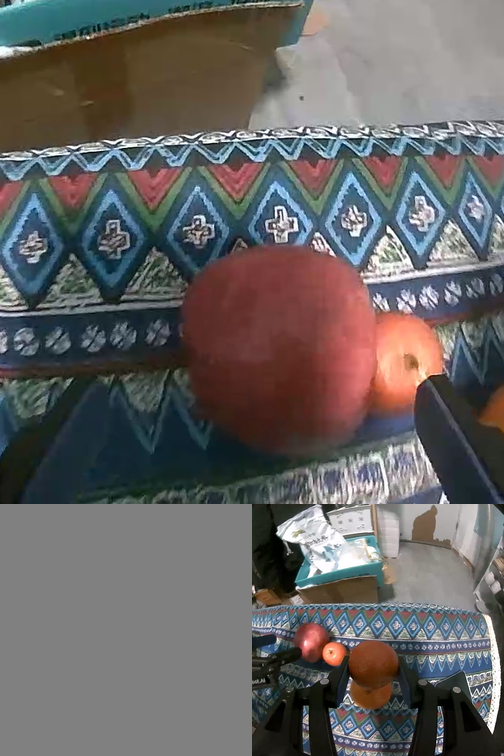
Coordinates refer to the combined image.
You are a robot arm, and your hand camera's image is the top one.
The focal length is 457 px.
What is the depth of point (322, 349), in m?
0.13
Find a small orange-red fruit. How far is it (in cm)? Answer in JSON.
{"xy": [404, 364], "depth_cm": 16.5}
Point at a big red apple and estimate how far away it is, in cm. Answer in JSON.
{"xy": [279, 346], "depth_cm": 13.2}
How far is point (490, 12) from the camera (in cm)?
92.3
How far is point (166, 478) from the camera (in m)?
0.17
